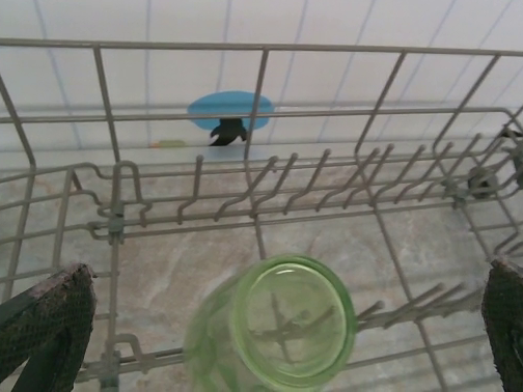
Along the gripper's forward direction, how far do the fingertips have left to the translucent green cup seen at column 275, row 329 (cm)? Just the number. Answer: 6.2
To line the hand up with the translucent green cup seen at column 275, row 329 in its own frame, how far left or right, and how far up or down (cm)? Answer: left 0.6 and down 9.5
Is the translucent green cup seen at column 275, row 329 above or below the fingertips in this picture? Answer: below
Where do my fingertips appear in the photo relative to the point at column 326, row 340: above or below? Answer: above
